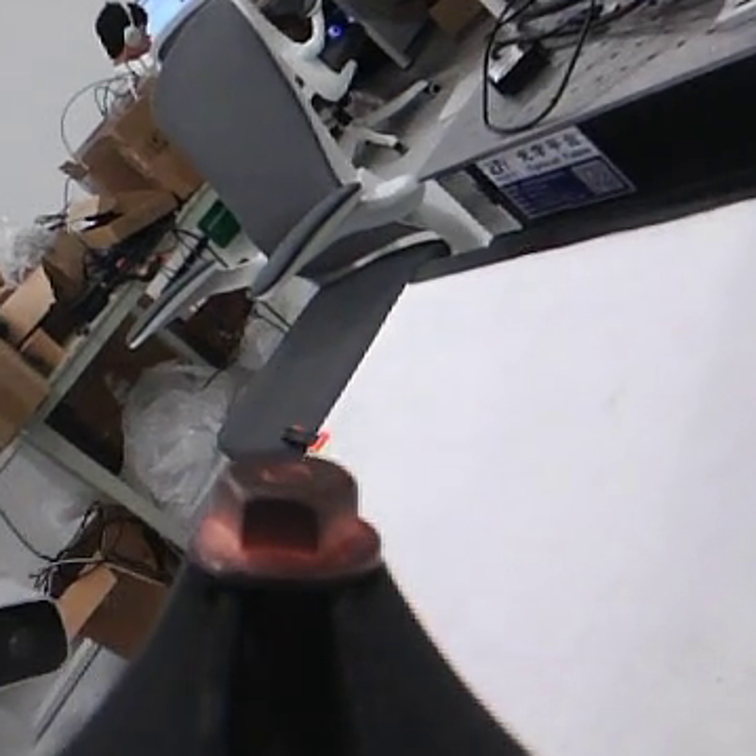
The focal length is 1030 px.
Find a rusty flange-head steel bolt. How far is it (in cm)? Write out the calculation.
Pixel: (283, 523)
Endpoints: (203, 520), (363, 520)
Apparent size = 363 − 203 = 160 px
Real size ≈ 1.7 cm
Distance = focal length × real size ÷ apparent size = 1030 × 1.7 ÷ 160 = 10.9 cm
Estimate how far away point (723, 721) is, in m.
0.377
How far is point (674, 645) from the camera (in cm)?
41.6
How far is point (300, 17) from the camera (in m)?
3.067
